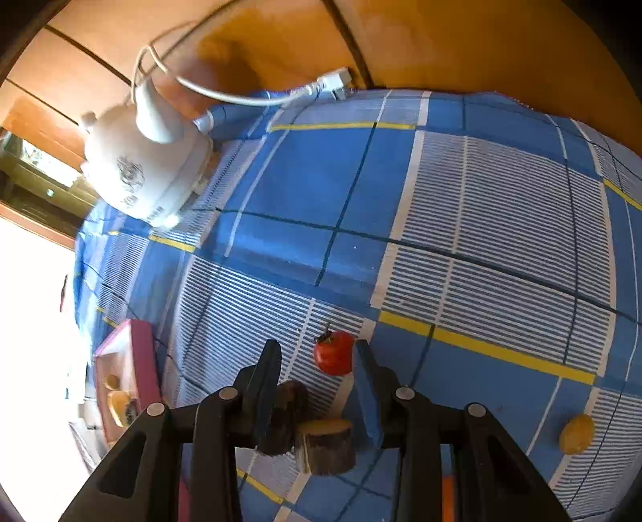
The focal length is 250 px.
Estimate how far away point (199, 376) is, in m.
0.18
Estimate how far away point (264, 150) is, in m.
0.23
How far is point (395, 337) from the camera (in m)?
0.14
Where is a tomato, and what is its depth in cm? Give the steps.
Location: (333, 348)
Edges: (331, 375), (336, 331)
Span in pixels = √((336 − 331)² + (375 − 331)²) = 44 px
Actual span ≈ 2.5 cm
Distance from the camera = focal length × actual span / span in pixels = 250 × 2.5 / 44 = 14.2 cm
